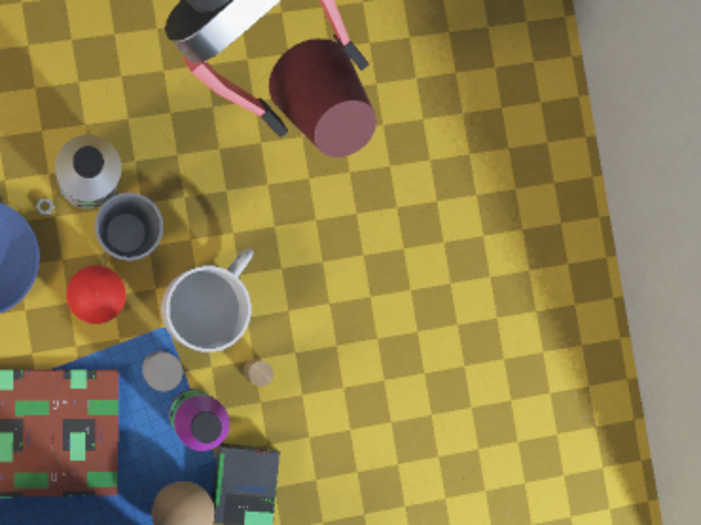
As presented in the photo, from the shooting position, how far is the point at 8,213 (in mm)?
1092

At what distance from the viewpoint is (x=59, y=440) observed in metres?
1.105

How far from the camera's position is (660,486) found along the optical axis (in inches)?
50.06

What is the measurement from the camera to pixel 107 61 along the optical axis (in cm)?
114.4

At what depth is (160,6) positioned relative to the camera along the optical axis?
1.161 meters

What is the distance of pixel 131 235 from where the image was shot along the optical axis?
114.0 cm

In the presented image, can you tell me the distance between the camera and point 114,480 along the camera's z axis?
111.7 cm

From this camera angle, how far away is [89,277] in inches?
42.47

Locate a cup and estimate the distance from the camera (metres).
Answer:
[323, 97], 0.945 metres
